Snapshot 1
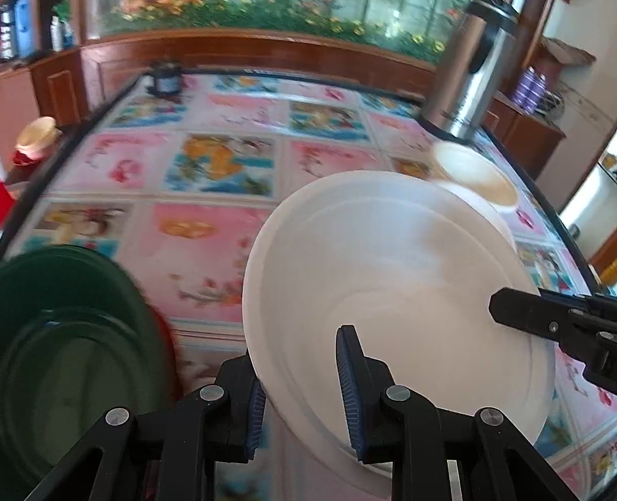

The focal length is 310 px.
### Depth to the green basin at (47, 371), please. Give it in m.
0.158 metres.

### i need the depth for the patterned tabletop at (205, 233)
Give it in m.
0.283 metres.

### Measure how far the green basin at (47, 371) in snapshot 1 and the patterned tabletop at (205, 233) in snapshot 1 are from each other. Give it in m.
0.188 metres.

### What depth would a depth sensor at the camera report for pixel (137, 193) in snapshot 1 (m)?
0.303 metres.

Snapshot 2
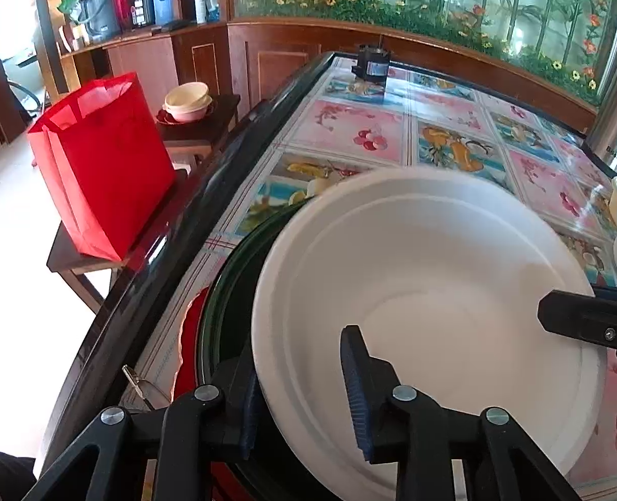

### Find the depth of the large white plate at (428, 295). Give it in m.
0.162 metres.

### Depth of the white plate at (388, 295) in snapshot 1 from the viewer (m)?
0.163 metres.

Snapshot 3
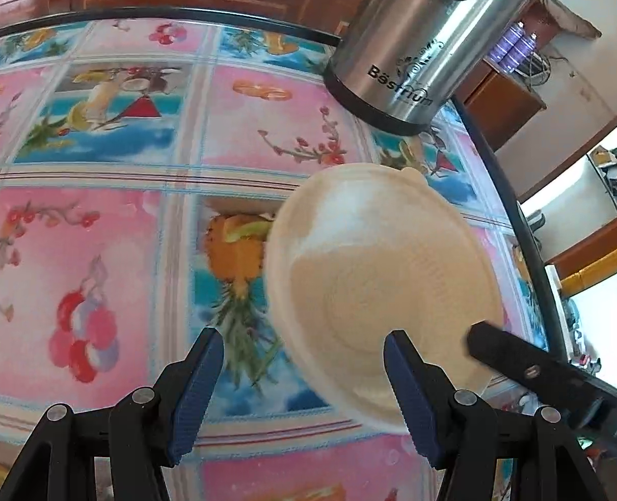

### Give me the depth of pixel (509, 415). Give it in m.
0.067 metres.

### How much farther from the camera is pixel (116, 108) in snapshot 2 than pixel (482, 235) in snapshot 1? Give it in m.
0.238 metres.

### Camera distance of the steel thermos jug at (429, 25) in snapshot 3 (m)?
0.193 metres.

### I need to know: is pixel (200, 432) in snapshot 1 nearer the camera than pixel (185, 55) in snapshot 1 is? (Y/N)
Y.

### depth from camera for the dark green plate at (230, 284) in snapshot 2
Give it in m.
0.135 metres.

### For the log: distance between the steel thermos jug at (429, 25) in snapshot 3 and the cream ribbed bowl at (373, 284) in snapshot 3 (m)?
0.213 metres.

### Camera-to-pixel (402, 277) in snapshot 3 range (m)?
0.205 metres.

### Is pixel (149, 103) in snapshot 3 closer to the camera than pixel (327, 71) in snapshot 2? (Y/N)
Y.

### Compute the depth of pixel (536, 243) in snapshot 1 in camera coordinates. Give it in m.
0.387 metres.

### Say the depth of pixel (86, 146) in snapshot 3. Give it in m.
0.166 metres.

